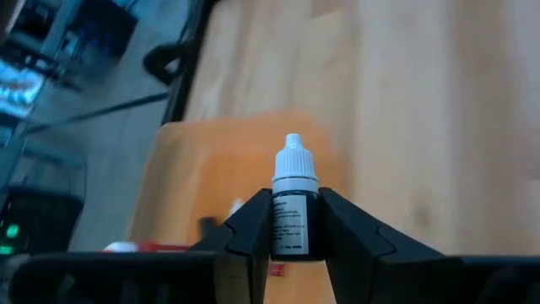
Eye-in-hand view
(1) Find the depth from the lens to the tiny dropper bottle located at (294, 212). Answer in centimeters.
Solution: 9.0 cm
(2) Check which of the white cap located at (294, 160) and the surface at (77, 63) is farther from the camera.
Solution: the surface at (77, 63)
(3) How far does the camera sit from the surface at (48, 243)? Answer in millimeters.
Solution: 2077 mm
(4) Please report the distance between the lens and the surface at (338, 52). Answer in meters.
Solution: 0.271 m
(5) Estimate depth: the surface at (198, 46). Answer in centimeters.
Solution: 41.5 cm
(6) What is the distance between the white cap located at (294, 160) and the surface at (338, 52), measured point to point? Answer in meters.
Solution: 0.208 m
